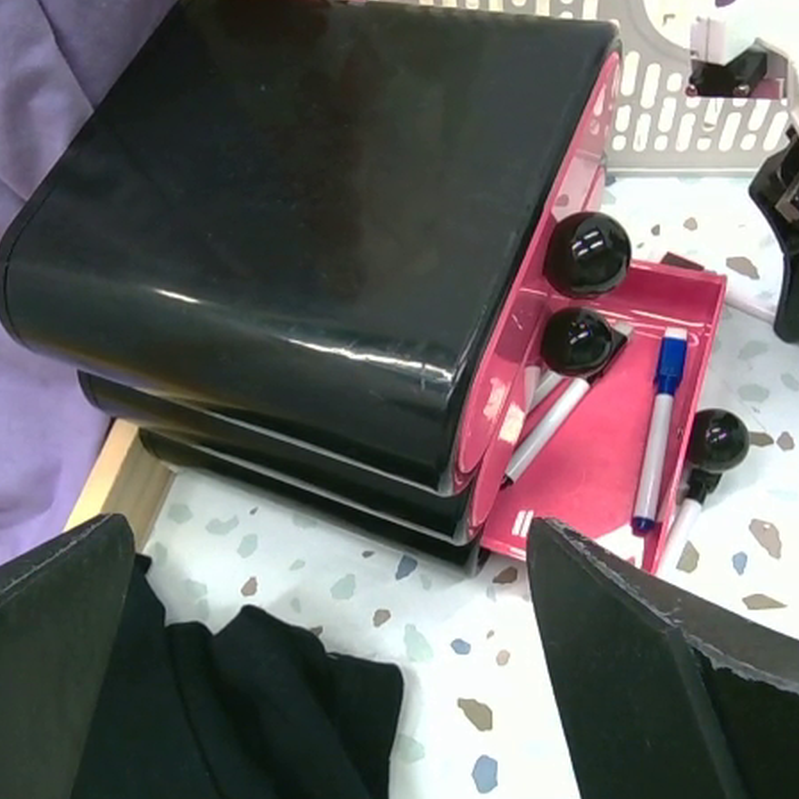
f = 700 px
Query: For a grab at the centre of this view, which way should the robot correct to get the black cloth at x=245, y=732, left or right? Return JSON.
Result: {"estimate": "left"}
Query: Which side edge of the frame is the black cloth at x=245, y=732 farthest from: right or left? Return JSON.
Result: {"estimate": "right"}
